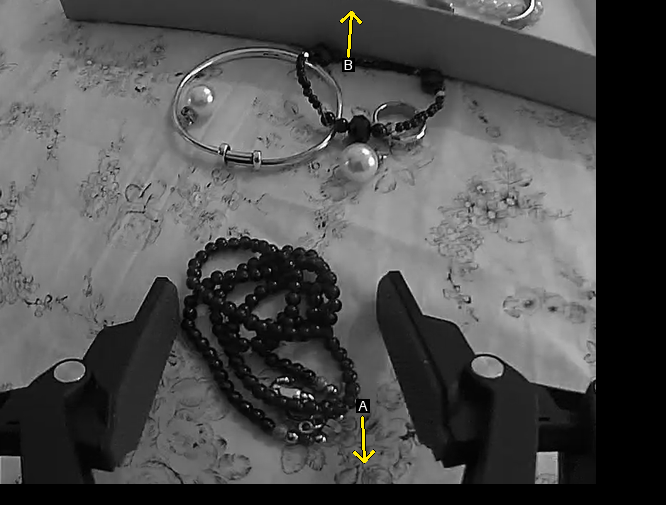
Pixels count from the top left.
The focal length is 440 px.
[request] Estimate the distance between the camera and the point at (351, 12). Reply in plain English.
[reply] That's 16 cm.
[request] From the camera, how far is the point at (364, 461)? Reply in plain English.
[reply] Around 11 cm.
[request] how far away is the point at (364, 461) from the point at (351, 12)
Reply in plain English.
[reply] approx 16 cm
